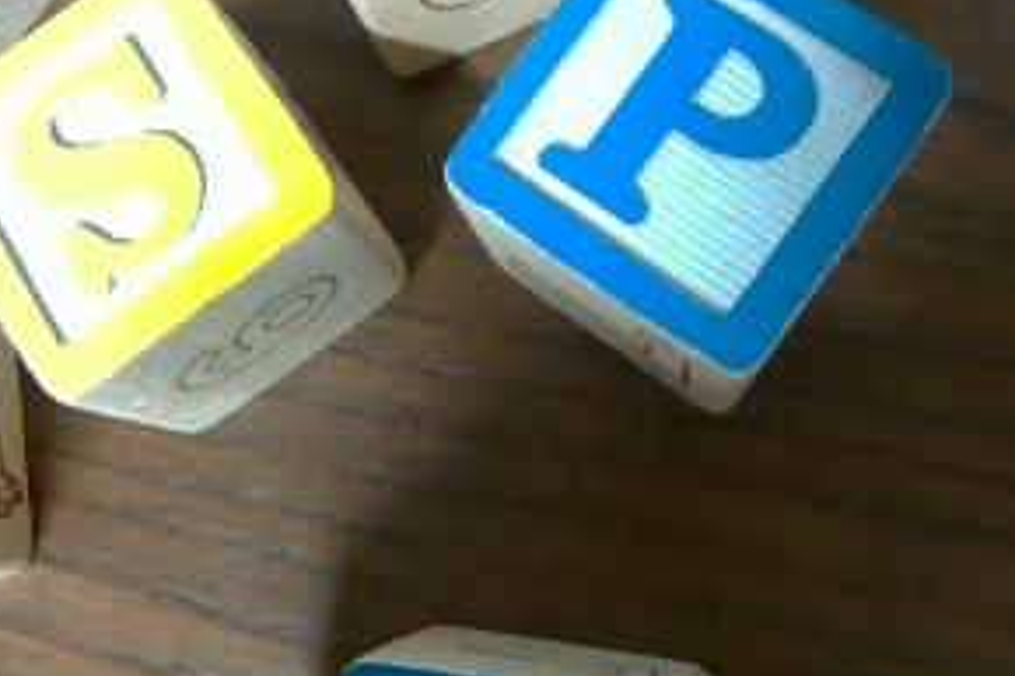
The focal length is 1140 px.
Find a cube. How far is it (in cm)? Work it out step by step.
Position in the image: (708, 113)
Edge pixels: (537, 37), (842, 248)
Apparent size = sqrt((842 - 537)^2 + (248 - 37)^2) = 371 px
Actual size: about 2.9 cm
Depth = focal length * actual size / apparent size = 1140 * 2.9 / 371 = 8.9 cm
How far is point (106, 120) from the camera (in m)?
0.096
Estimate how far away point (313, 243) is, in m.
0.095
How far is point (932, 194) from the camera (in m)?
0.115
